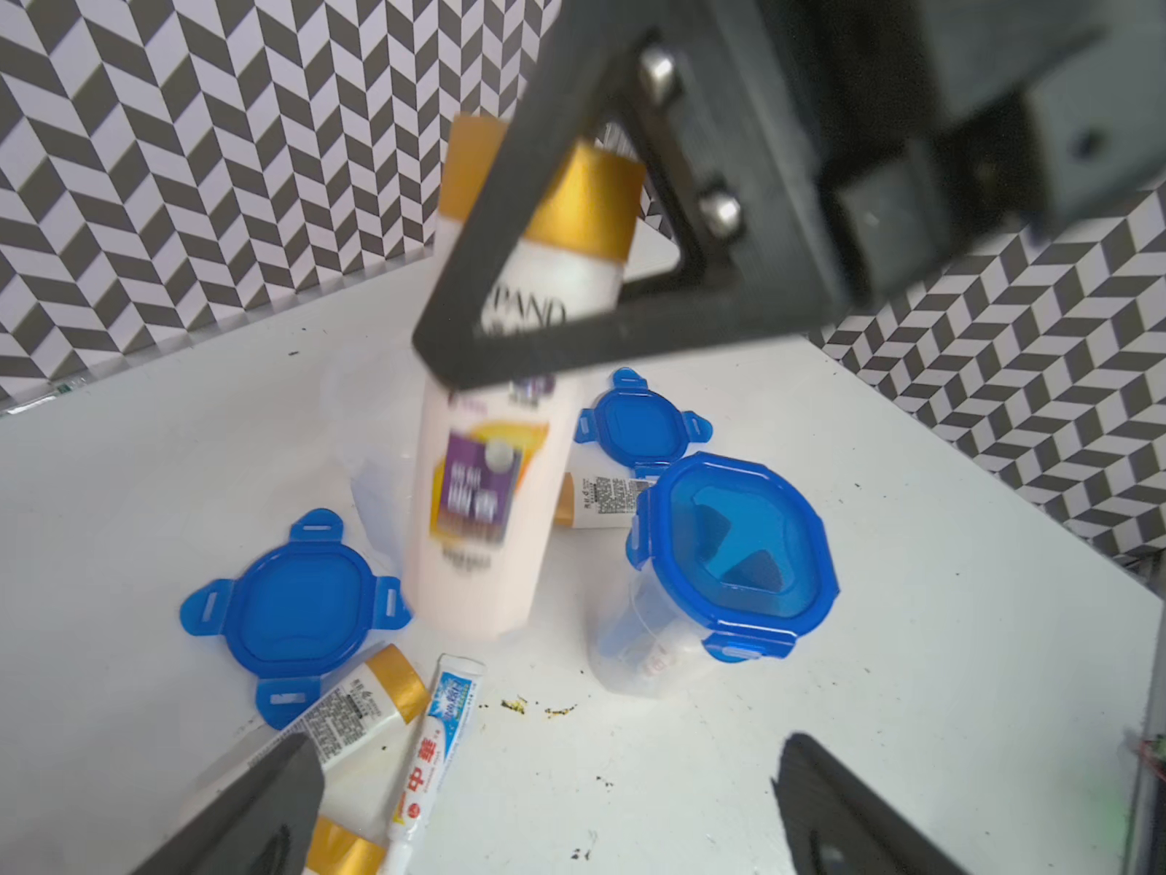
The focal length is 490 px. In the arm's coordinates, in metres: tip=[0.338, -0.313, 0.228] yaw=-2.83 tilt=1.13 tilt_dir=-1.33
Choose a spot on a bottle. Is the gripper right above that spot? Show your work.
Bottle: pixel (480, 522)
Going straight down, the gripper lands at: (473, 826)
Error right in the picture ≈ -0.011 m
Error up in the picture ≈ 0.050 m
Picture right, in the arm's axes = (cos(yaw), sin(yaw)) = (cos(-2.83), sin(-2.83)) = (-0.952, -0.307)
Picture up, in the arm's axes = (-sin(yaw), cos(yaw)) = (0.307, -0.952)
Move = error right · picture right + error up · picture up = -0.011 · (-0.952, -0.307) + 0.050 · (0.307, -0.952) = (0.026, -0.044) m
Target = tip + move = (0.338, -0.313) + (0.026, -0.044) = (0.364, -0.357) m
Length of the move = √(0.026² + (-0.044)²) = 0.051 m
Lined up (within 0.02 m)? 0.051 ≥ 0.02, so no
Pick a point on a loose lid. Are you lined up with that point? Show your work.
Loose lid: pixel (302, 613)
Going straight down, the gripper lands at: (473, 826)
Error right in the picture ≈ -0.111 m
Error up in the picture ≈ 0.099 m
Picture right, in the arm's axes = (cos(yaw), sin(yaw)) = (cos(-2.83), sin(-2.83)) = (-0.952, -0.307)
Picture up, in the arm's axes = (-sin(yaw), cos(yaw)) = (0.307, -0.952)
Move = error right · picture right + error up · picture up = -0.111 · (-0.952, -0.307) + 0.099 · (0.307, -0.952) = (0.136, -0.060) m
Target = tip + move = (0.338, -0.313) + (0.136, -0.060) = (0.474, -0.373) m
Length of the move = √(0.136² + (-0.060)²) = 0.149 m
Lined up (within 0.02 m)? 0.149 ≥ 0.02, so no
